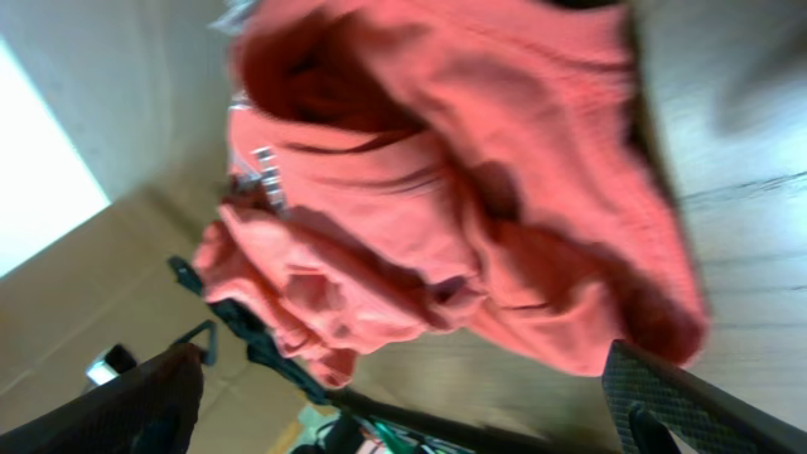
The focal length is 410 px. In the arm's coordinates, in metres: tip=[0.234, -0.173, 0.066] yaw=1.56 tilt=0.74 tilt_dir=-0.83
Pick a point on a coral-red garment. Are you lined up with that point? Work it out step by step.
Coral-red garment: at (477, 216)
Going straight down, the gripper lands at: (533, 176)
Error right in the picture ≈ -0.012 m
Error up in the picture ≈ -0.017 m
Picture right, in the arm's axes = (cos(yaw), sin(yaw)) = (cos(1.56), sin(1.56)) = (0.011, 1.000)
Picture up, in the arm's axes = (-sin(yaw), cos(yaw)) = (-1.000, 0.011)
Move = error right · picture right + error up · picture up = -0.012 · (0.011, 1.000) + (-0.017) · (-1.000, 0.011) = (0.017, -0.012) m
New position = tip + move = (0.234, -0.173) + (0.017, -0.012) = (0.251, -0.185) m
Length of the move = √(0.017² + (-0.012)²) = 0.021 m
Lined up (within 0.02 m)? 0.021 ≥ 0.02, so no
